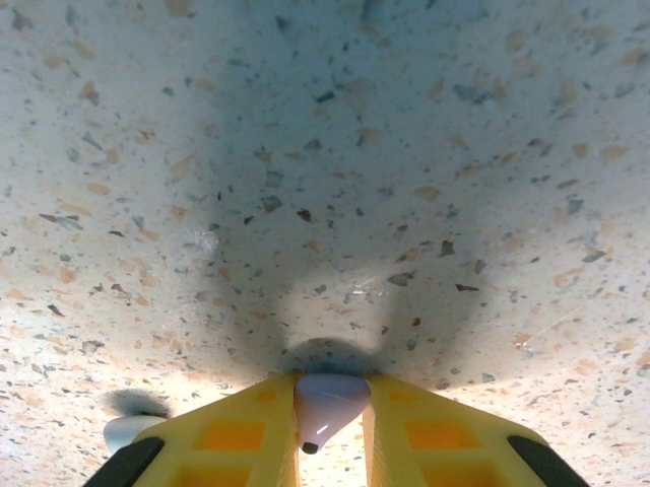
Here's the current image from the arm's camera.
Question: please estimate depth for the pale earbud located at (x=327, y=399)
I need it in cm. Use a full sentence.
Answer: Relative to the camera, the pale earbud located at (x=327, y=399) sits at a depth of 8.5 cm.

Question: Quick one: depth of the table located at (x=306, y=152) (cm)? Use a full sentence.
Answer: The distance from the camera to the table located at (x=306, y=152) is 5.8 cm.

Question: Please report the distance between the lens and the point at (x=470, y=360). I need it in cm. Use a full sentence.
Answer: The point at (x=470, y=360) appears at a camera distance of 8.4 cm.

Question: What distance separates the point at (x=452, y=301) from the camera (cm)? Use a full sentence.
Answer: The camera is separated from the point at (x=452, y=301) by 7.4 cm.

Question: Looking at this photo, would you say the point at (x=164, y=346) is nearer to the camera than the point at (x=378, y=241)?
Answer: no

Question: Guess how far the point at (x=154, y=348) is from the lens. I need it in cm. Use a full sentence.
Answer: Along the camera's viewing axis, the point at (x=154, y=348) is 8.9 cm out.

